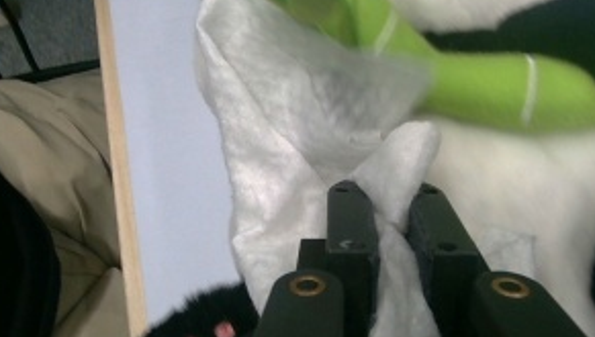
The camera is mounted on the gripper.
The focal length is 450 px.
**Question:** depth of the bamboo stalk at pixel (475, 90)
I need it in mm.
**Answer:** 117

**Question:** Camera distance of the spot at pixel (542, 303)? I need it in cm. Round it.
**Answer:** 6

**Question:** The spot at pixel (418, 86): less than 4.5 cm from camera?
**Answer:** no

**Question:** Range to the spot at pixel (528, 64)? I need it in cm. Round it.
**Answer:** 11

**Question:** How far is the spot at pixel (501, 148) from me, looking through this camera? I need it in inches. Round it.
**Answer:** 4

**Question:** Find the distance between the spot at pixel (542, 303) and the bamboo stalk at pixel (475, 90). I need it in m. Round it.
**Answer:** 0.07

